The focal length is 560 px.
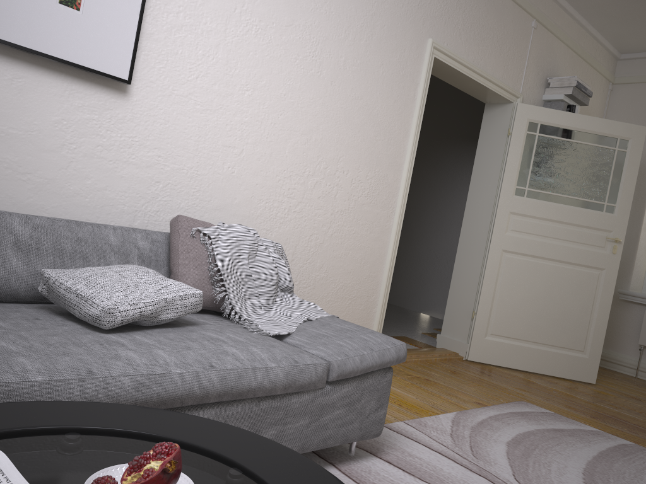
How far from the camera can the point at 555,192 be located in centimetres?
459

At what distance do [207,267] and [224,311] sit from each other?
0.64 ft

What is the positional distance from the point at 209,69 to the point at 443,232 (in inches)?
194

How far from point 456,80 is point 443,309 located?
3492 mm

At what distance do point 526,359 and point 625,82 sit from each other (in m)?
3.18

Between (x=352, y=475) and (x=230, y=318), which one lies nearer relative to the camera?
(x=352, y=475)

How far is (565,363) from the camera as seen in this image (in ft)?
15.1

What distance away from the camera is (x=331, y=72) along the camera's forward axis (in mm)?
3258

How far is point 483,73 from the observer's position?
4.24 m

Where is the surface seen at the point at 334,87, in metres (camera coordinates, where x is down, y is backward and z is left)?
(-0.91, -3.29, 0.07)

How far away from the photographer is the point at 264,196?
3.06 m

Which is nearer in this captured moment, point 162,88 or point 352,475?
point 352,475

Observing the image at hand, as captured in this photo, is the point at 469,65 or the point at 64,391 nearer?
the point at 64,391

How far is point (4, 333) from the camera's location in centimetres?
156

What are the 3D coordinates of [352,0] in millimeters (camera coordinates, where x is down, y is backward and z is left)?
(-1427, -3287, -44)

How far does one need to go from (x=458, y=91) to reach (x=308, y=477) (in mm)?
6887

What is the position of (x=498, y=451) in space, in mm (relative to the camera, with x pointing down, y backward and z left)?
(975, -2606, -715)

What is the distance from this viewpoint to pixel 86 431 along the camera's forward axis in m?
1.07

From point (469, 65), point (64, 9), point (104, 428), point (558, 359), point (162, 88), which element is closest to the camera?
point (104, 428)

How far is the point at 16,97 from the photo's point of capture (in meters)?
2.19

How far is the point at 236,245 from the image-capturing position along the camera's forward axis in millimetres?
2417

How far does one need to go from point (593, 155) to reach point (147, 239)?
371 centimetres

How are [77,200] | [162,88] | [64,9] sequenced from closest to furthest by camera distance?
[64,9] → [77,200] → [162,88]
